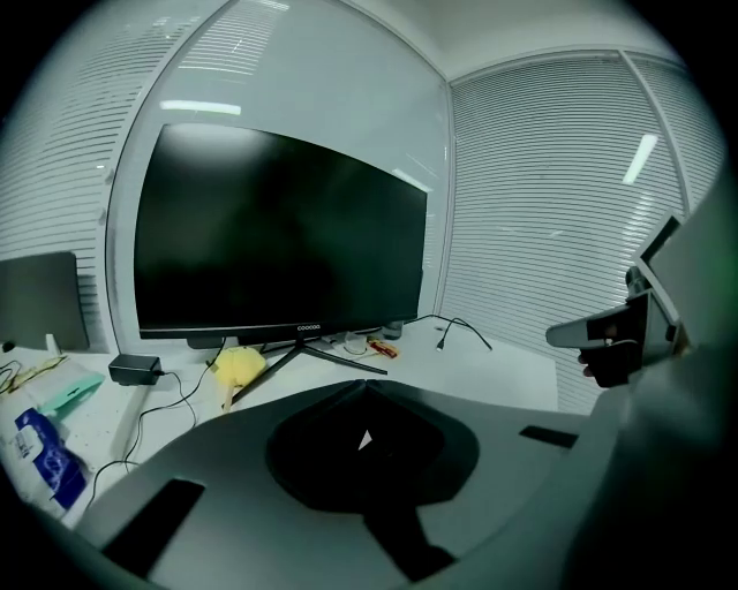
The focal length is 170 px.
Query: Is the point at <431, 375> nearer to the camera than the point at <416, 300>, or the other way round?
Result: The point at <431, 375>.
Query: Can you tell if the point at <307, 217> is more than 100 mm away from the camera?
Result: Yep.
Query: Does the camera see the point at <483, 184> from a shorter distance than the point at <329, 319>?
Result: Nope.
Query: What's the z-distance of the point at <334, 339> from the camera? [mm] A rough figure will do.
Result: 464 mm.
